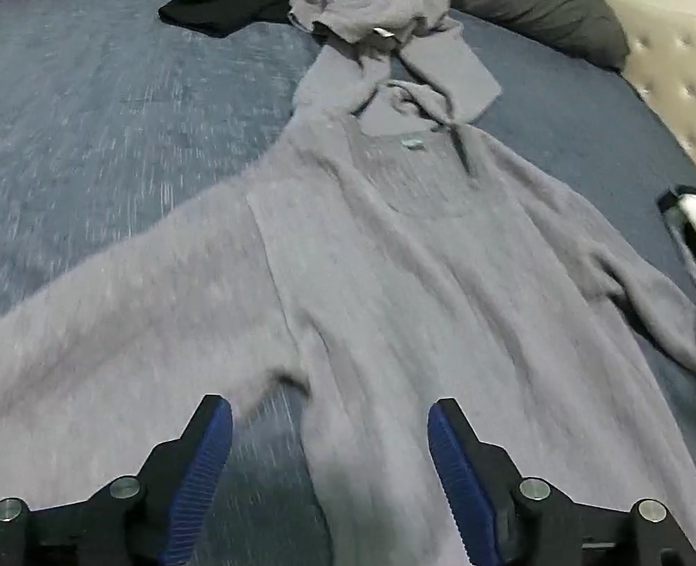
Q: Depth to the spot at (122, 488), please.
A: 2.7 in.
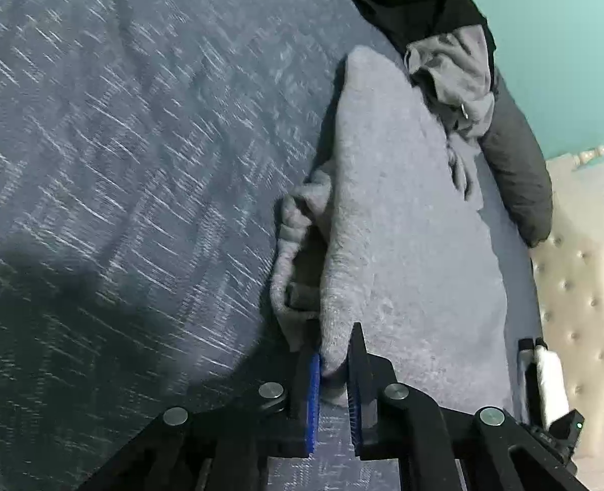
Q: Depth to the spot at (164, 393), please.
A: 3.9 in.
